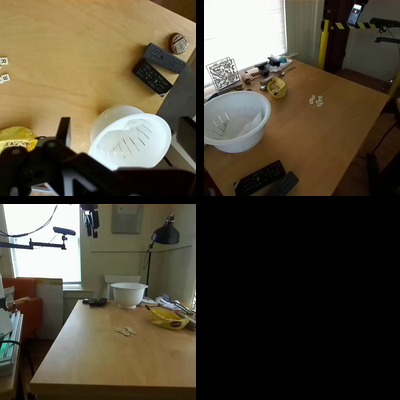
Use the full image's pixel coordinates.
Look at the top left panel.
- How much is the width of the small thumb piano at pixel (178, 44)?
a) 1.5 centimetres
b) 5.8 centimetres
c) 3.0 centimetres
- b
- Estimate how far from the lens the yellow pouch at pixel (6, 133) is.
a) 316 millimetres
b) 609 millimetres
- b
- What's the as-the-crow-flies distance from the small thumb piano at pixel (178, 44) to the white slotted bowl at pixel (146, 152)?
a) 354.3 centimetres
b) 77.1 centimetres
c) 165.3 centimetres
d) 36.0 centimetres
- d
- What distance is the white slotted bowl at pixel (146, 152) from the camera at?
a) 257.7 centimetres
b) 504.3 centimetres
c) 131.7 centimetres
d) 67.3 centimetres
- d
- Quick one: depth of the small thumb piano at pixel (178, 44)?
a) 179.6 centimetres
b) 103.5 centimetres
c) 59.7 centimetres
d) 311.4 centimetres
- c
